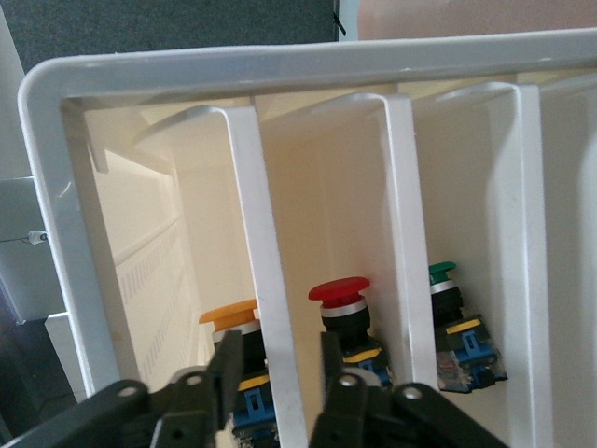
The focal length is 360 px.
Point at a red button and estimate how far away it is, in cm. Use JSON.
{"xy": [340, 293], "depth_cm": 21.2}
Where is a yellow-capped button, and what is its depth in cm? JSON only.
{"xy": [229, 314], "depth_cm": 19.2}
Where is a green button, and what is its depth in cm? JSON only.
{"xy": [442, 273], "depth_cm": 24.0}
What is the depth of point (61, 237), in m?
0.122
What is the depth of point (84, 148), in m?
0.132
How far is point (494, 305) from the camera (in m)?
0.210
